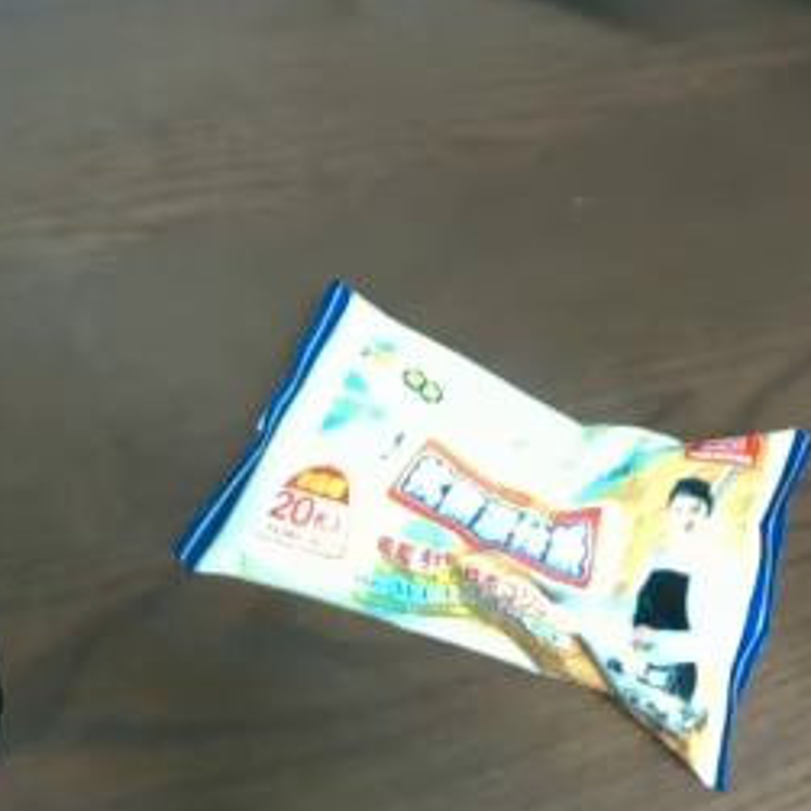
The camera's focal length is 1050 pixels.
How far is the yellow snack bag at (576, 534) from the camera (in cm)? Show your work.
Real size ≈ 21.9 cm
Edges: (271, 407), (766, 613)
Size in pixels = sqrt((766 - 271)^2 + (613 - 407)^2) = 536 px
Depth = focal length * real size / size in pixels = 1050 * 21.9 / 536 = 42.9 cm
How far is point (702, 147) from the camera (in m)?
0.58
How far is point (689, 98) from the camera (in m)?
0.61
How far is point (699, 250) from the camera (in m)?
0.54
